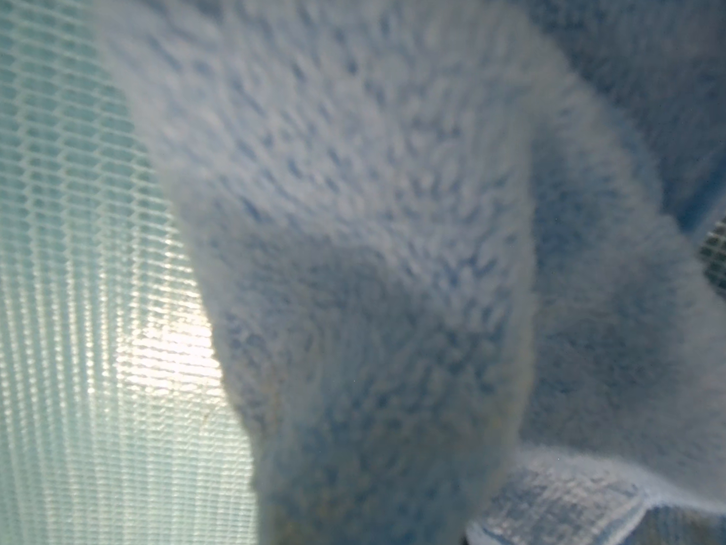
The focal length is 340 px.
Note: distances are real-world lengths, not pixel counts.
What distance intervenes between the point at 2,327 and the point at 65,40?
70mm

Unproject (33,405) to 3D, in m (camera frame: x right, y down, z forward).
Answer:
(-0.093, 0.035, 0.109)

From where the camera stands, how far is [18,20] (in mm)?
75

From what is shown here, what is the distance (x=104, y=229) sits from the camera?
0.292ft

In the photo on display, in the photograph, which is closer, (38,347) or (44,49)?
(44,49)

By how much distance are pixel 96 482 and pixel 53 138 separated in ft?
0.322

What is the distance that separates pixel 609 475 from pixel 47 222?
5.92 inches

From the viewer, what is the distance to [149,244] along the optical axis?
3.51 inches

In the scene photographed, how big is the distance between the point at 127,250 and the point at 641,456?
0.136 metres

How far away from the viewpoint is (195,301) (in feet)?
0.309

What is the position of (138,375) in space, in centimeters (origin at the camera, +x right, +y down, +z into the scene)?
(-6.2, 2.7, 10.4)

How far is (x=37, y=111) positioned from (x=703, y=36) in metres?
0.144

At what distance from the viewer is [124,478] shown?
0.118m

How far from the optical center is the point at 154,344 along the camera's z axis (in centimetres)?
10.0

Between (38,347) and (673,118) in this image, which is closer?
(673,118)

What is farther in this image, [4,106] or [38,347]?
[38,347]

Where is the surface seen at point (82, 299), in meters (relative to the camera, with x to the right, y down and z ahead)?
(-0.071, 0.006, 0.096)

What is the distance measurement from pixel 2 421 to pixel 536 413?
5.93 inches

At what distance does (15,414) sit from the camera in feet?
0.362

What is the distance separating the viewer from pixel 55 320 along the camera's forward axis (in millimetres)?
98

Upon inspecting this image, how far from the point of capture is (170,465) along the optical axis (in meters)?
0.116
